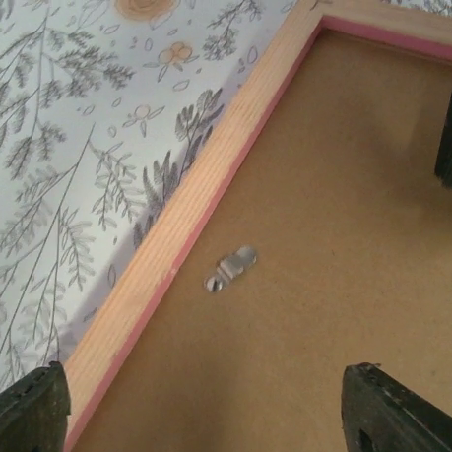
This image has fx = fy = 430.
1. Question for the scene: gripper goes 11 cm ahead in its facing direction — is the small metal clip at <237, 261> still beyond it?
no
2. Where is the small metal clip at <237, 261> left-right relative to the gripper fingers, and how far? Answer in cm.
1.4 cm right
